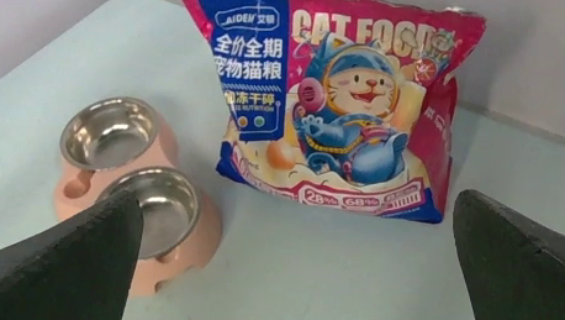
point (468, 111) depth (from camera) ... 0.773 meters
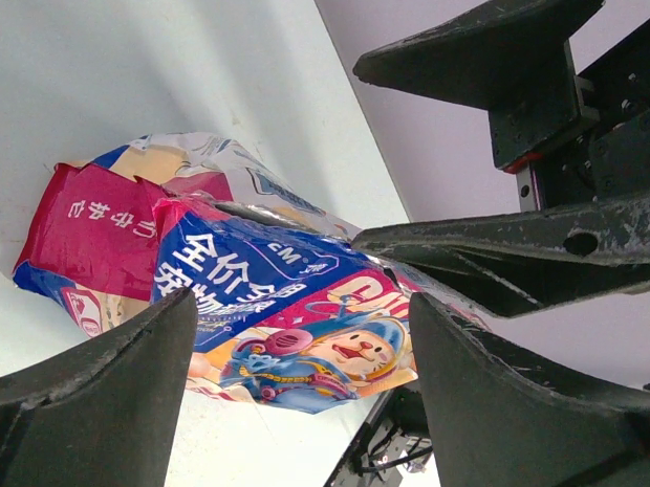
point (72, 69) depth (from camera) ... 0.394 meters
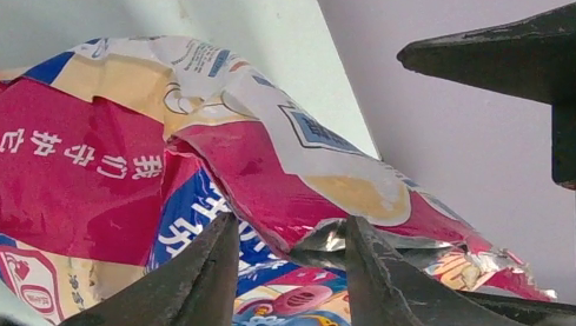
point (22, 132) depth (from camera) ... 0.280 meters
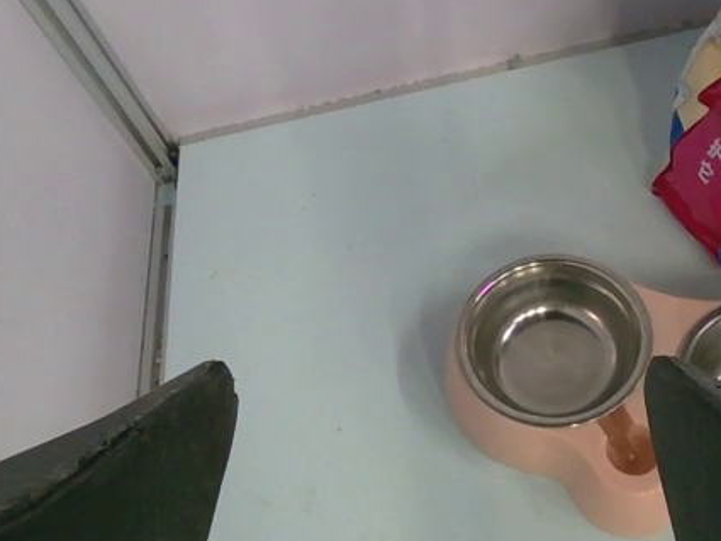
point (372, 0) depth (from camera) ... 0.670 meters
